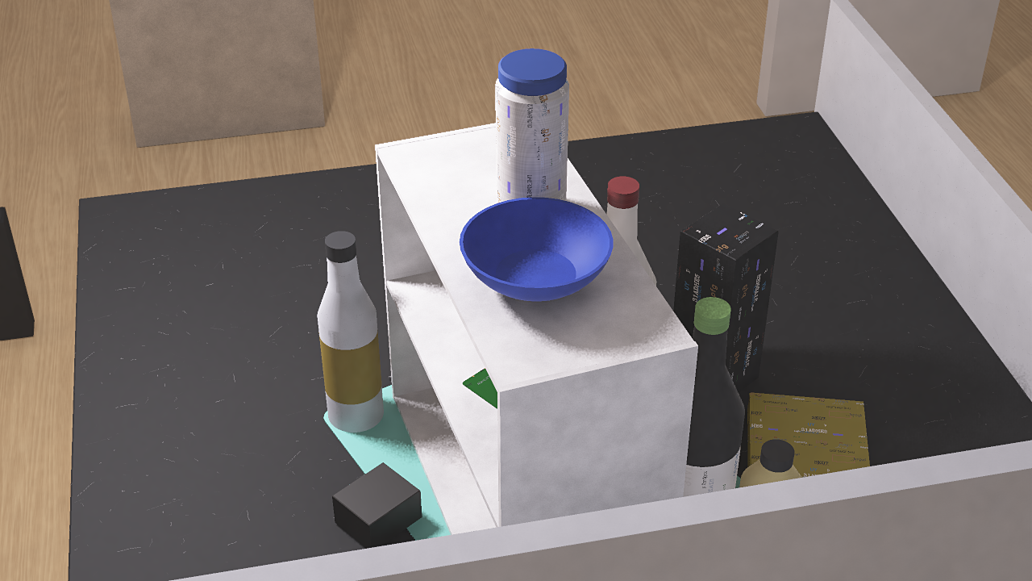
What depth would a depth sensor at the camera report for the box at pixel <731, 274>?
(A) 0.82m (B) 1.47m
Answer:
B
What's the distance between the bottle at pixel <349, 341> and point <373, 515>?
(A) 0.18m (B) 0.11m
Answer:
A
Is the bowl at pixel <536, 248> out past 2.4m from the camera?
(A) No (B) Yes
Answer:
A
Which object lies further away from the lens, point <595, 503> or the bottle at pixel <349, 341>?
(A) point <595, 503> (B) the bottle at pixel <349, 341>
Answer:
B
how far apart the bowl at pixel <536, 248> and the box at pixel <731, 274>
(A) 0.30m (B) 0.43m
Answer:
A
